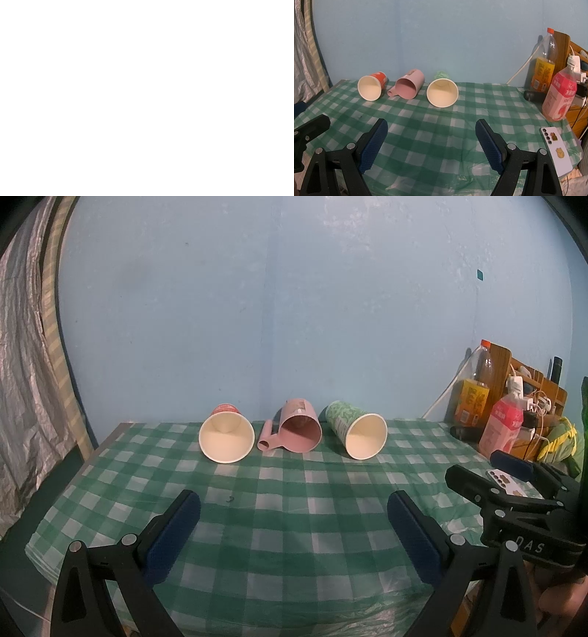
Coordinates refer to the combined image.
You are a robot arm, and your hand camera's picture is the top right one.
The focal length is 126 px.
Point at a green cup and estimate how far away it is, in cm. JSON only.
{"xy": [442, 92], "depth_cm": 39.0}
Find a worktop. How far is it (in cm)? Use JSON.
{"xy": [436, 130], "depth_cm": 27.8}
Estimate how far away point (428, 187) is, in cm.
16.0
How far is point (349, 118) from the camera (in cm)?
30.1
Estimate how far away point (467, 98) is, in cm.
38.7
